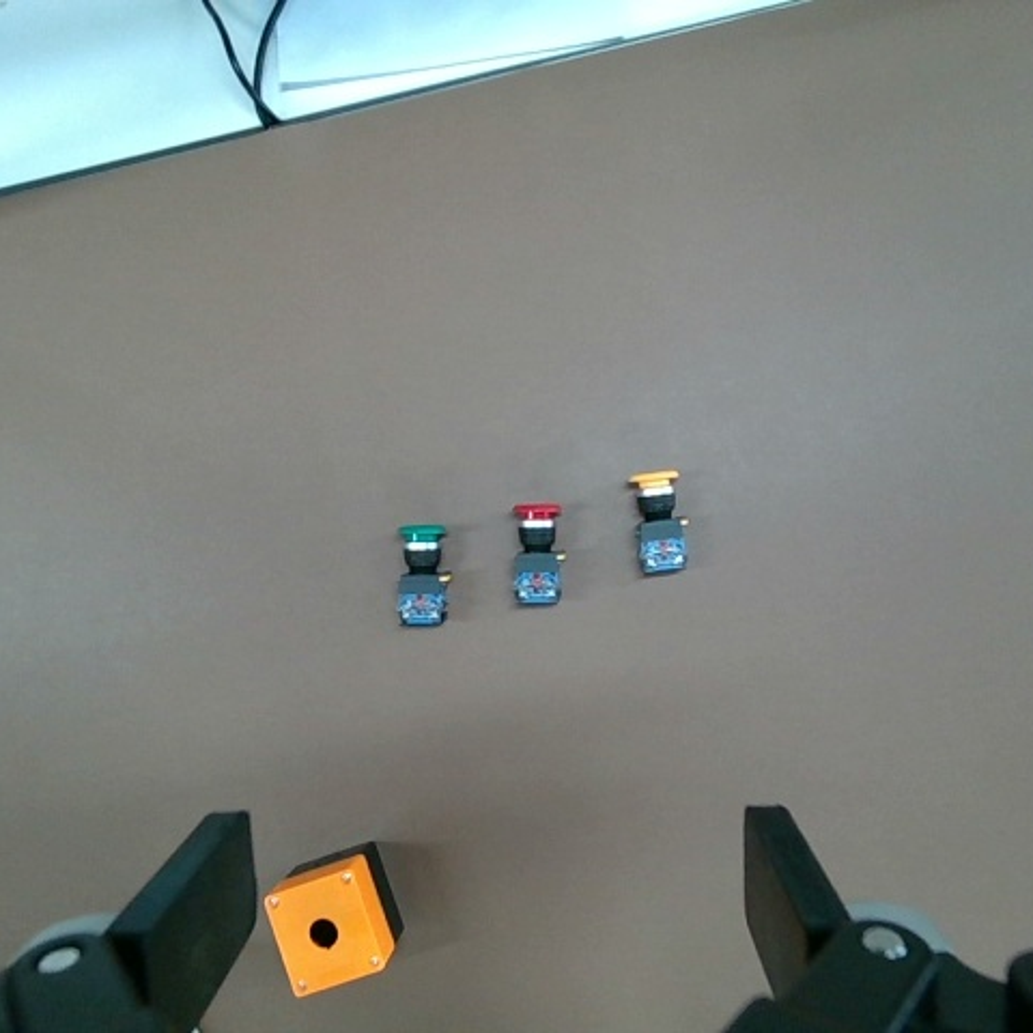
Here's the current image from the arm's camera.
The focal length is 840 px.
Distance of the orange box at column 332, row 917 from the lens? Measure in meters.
0.611m
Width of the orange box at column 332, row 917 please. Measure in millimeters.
86mm
